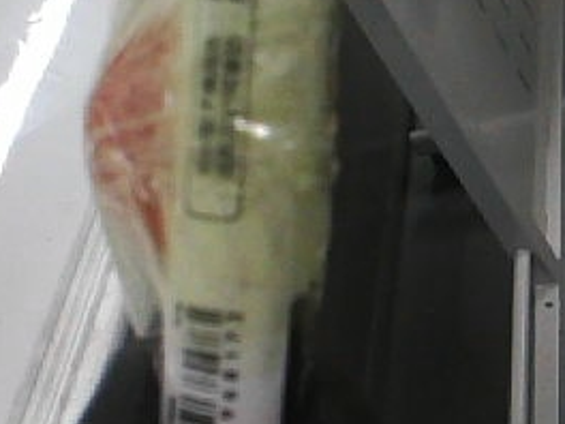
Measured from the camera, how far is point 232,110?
0.103 meters

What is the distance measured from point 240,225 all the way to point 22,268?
171mm

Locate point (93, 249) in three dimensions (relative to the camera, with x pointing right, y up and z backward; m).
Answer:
(-0.049, -0.010, -0.273)

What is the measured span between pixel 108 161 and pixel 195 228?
0.061ft

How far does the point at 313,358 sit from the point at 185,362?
1.3cm

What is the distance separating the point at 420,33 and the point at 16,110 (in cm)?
37.5

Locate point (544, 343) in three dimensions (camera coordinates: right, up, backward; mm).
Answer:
(191, -95, -796)

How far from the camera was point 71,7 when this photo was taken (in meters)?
0.309

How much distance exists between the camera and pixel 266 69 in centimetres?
10.2

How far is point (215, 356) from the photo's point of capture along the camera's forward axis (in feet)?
0.354

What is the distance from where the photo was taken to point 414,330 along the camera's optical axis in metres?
1.053

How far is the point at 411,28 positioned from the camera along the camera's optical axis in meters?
0.605

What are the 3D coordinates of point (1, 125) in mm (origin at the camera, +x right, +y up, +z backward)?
(-76, 23, -280)

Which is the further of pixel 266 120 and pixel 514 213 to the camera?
pixel 514 213

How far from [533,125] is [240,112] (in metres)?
0.770

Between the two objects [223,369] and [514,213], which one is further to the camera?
[514,213]

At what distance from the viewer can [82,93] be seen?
296mm

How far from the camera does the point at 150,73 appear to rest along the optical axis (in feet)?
0.365

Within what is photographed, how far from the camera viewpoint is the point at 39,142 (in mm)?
283
